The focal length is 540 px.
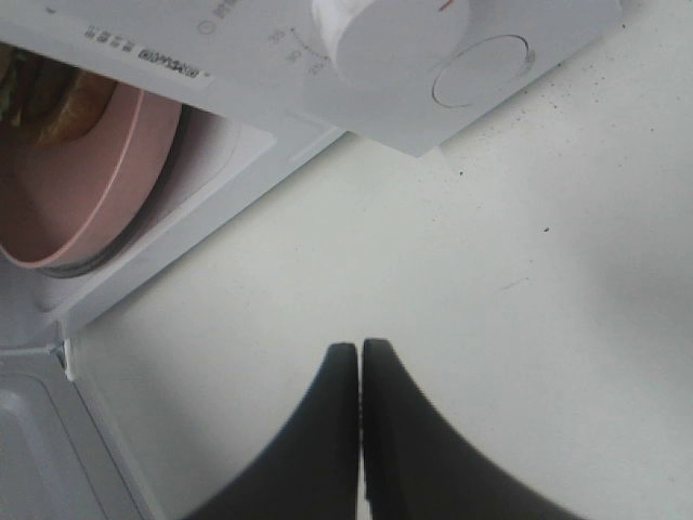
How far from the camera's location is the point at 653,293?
0.607 feet

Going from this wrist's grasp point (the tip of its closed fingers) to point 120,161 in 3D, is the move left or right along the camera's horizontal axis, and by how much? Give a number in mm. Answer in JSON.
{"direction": "left", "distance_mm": 102}

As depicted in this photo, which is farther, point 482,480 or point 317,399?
point 317,399

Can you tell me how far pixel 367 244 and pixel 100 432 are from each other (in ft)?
0.775

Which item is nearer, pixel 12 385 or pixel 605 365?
pixel 605 365

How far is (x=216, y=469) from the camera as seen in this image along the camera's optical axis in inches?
11.63

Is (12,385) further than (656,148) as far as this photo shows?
Yes

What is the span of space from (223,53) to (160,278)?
0.805ft

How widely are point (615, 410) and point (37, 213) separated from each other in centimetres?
33.0

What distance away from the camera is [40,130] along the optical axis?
0.309 metres

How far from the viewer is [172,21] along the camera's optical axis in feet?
0.382

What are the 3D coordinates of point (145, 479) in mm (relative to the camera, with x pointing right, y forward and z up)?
(-121, 330, -144)

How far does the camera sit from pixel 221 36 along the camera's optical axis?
0.125 m

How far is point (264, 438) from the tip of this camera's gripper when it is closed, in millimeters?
177

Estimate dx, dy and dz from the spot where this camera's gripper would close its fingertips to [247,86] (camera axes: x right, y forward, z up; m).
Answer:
(-0.027, 0.024, 0.073)

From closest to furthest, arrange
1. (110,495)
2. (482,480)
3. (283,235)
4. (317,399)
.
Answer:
(482,480) < (317,399) < (283,235) < (110,495)

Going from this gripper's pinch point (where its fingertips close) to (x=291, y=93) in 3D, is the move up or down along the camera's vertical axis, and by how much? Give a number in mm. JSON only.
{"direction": "up", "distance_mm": 73}

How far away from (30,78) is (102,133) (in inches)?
1.82

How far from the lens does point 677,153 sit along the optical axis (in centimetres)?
18.6

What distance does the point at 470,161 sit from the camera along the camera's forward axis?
0.229m

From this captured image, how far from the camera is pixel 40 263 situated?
0.282 metres

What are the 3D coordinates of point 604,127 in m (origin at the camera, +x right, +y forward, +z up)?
(0.094, 0.201, 0.042)

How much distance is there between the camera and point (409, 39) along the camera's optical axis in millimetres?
123

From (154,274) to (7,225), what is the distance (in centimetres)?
9.0

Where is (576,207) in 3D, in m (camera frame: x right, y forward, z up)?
(0.085, 0.203, 0.012)

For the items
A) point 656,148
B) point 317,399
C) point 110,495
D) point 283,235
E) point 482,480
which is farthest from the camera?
point 110,495

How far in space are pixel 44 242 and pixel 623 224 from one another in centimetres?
30.3
